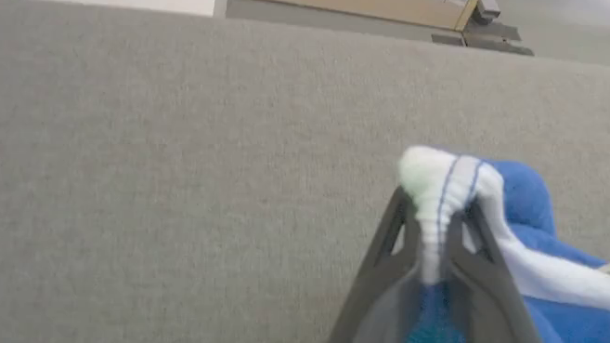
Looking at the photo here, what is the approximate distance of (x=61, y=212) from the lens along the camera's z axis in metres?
0.253

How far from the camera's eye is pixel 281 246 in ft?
0.829

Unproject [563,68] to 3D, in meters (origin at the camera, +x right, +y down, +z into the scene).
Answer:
(0.248, -0.102, 0.397)

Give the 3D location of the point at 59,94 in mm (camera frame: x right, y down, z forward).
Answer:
(-136, -44, 294)

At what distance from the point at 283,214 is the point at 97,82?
0.457 ft

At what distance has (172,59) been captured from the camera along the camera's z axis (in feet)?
1.061

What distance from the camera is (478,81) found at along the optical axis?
35.5 centimetres

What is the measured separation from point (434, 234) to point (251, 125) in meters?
0.222

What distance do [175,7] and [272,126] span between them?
0.424 metres

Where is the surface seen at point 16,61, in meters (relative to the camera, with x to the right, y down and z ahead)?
(-0.166, -0.065, 0.306)

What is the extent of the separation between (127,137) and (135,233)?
61 mm

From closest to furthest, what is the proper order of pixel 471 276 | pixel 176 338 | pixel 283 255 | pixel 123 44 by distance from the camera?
pixel 471 276 < pixel 176 338 < pixel 283 255 < pixel 123 44

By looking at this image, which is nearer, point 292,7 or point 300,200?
point 300,200

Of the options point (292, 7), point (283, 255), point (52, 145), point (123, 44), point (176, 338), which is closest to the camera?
point (176, 338)

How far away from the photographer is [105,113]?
289 millimetres

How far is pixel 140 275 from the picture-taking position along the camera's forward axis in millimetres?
239

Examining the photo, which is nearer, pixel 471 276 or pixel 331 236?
pixel 471 276

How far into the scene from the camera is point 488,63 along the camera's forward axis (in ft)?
1.238

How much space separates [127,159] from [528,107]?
0.938ft

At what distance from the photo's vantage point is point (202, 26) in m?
0.348

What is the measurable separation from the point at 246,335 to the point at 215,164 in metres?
0.097

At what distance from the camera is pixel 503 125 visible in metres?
0.324

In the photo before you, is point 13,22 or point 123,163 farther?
point 13,22
